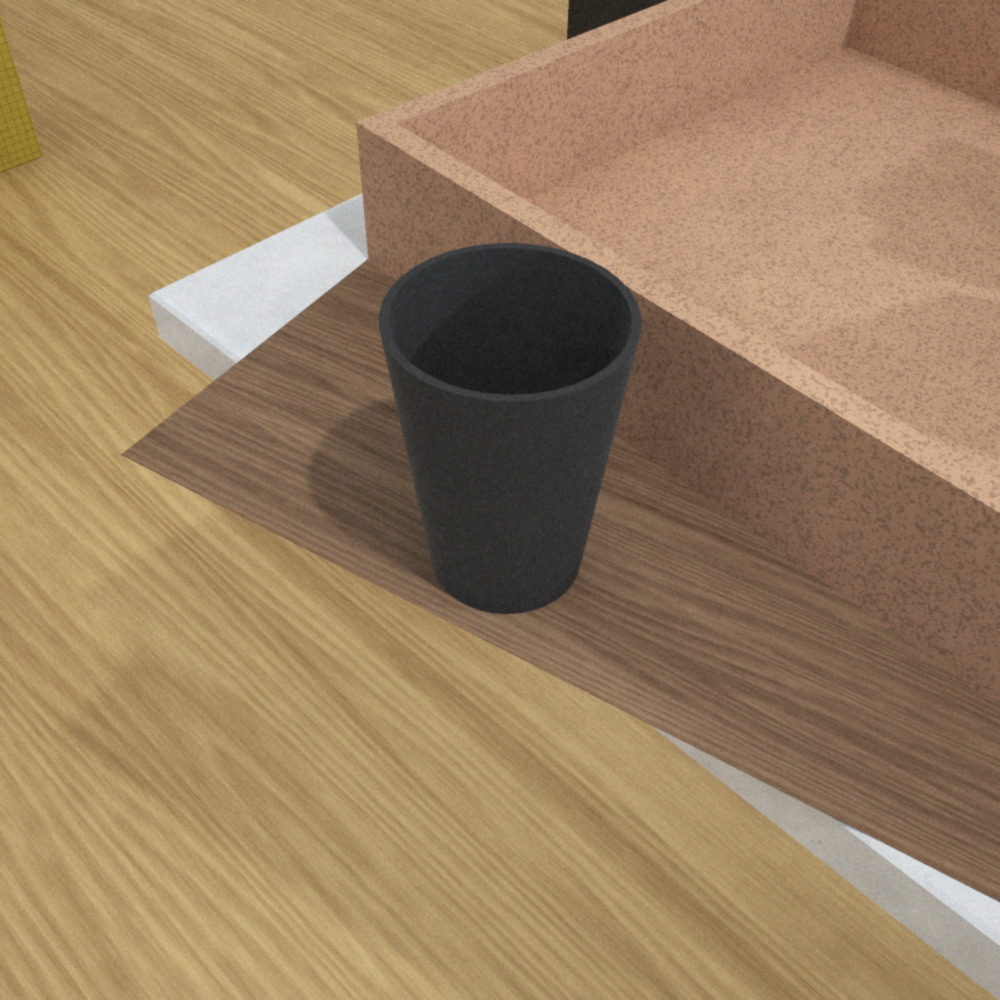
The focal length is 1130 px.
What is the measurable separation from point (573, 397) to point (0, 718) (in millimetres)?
1014

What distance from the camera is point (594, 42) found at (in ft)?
1.92

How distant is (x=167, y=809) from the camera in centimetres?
108.8

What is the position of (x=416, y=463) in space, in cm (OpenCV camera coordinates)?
(-2.8, -1.2, 37.5)

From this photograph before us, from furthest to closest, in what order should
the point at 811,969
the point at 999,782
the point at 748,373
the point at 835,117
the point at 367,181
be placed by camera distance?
the point at 811,969
the point at 835,117
the point at 367,181
the point at 748,373
the point at 999,782

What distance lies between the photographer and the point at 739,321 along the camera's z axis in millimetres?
538

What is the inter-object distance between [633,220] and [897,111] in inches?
8.30

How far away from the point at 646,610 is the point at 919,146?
39.1cm

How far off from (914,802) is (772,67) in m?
0.50

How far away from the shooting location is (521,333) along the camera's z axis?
40.4cm

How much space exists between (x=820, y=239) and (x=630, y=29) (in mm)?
149

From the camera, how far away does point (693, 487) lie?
46.2 cm

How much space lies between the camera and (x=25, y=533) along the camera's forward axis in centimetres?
133.7

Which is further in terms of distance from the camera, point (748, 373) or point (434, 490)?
point (748, 373)

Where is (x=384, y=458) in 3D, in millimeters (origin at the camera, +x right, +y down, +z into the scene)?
(-48, -17, 475)

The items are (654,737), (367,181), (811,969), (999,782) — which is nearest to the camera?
(999,782)

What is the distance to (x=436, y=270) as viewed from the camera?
37.9cm

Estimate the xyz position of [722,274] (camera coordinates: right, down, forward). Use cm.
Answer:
(11.1, -11.2, 56.6)

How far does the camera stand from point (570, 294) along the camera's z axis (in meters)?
0.39

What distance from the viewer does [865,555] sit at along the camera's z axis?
0.41 meters

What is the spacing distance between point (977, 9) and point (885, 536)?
0.44 m

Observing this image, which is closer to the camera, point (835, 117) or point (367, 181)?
point (367, 181)
